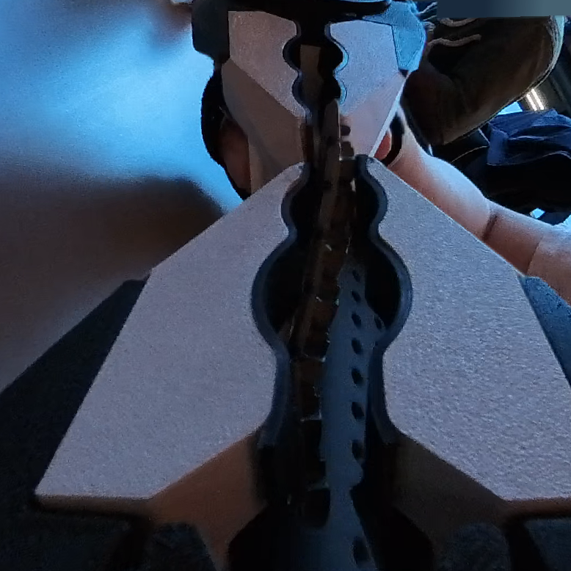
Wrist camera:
range the spot at (393, 202) to the dark perforated strip at pixel (346, 381) (meters) = 0.18
the dark perforated strip at pixel (346, 381) distance from lens (meters) = 0.28
the spot at (535, 449) z-depth (meters) = 0.07
lens-to-spot at (251, 497) distance (meters) = 0.08
camera range to the spot at (299, 404) (meters) = 0.13
Euclidean distance the spot at (239, 140) to the spot at (106, 485) (meters) = 0.19
